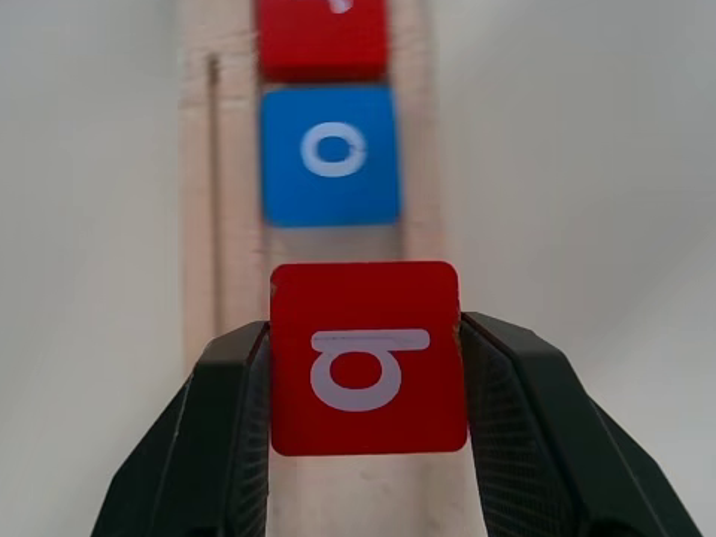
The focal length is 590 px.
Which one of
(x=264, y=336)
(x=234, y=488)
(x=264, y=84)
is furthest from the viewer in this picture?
(x=264, y=84)

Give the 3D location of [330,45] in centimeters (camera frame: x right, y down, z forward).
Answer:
(-0.6, -4.7, 12.5)

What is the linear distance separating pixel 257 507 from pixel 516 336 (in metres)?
0.043

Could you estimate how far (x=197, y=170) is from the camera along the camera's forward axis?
12.5 centimetres

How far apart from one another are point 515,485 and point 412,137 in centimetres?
8.5

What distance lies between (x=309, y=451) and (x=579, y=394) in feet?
0.144

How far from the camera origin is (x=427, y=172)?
0.445 feet

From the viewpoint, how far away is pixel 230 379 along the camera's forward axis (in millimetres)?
73

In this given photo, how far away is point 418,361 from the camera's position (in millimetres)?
96

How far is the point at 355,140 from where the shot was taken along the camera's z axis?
12.1 centimetres

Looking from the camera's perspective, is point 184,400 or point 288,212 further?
point 288,212

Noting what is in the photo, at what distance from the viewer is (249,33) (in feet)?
0.420

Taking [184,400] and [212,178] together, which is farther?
[212,178]

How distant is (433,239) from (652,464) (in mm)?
75

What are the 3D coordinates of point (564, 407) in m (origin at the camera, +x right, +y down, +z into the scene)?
(0.024, 0.016, 0.068)

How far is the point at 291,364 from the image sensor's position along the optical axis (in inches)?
3.74

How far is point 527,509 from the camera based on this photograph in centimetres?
6.8

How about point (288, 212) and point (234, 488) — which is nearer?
point (234, 488)

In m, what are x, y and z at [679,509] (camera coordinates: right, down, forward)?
(0.033, 0.025, 0.061)

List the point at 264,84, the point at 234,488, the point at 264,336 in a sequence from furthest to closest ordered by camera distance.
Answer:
the point at 264,84 > the point at 264,336 > the point at 234,488

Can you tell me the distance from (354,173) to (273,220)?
0.019 meters

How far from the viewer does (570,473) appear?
61 millimetres
